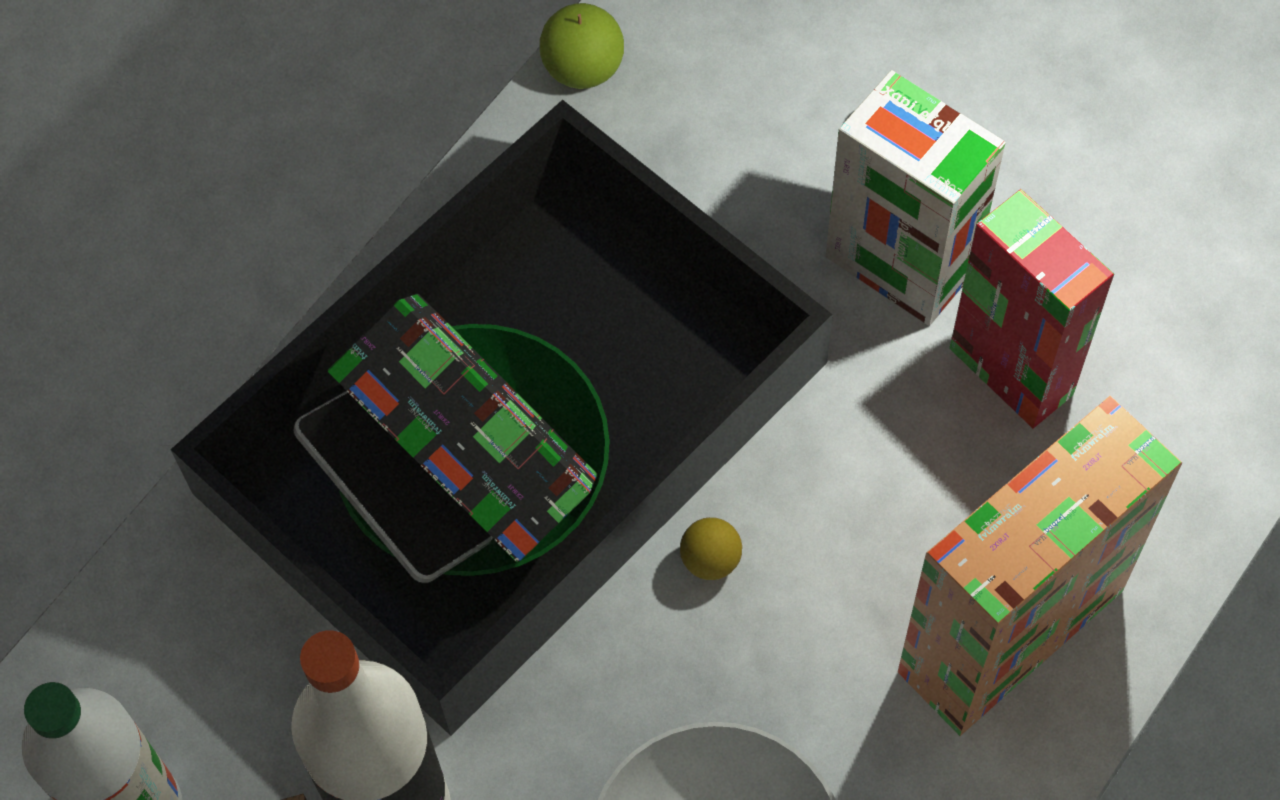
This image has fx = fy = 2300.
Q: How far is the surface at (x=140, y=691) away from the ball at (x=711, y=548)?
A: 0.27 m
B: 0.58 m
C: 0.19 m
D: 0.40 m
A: D
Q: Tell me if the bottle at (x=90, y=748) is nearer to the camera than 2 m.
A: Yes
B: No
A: A
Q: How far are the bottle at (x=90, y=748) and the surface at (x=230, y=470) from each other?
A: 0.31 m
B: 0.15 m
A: A
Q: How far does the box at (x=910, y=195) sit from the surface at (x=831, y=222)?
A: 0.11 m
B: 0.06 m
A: A
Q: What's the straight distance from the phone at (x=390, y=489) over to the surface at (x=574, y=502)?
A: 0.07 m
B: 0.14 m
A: B
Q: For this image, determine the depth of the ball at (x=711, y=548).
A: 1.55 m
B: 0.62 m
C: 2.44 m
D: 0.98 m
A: A
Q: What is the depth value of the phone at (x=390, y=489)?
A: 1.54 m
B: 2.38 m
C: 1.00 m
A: A
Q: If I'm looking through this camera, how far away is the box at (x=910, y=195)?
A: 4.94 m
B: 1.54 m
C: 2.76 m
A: B
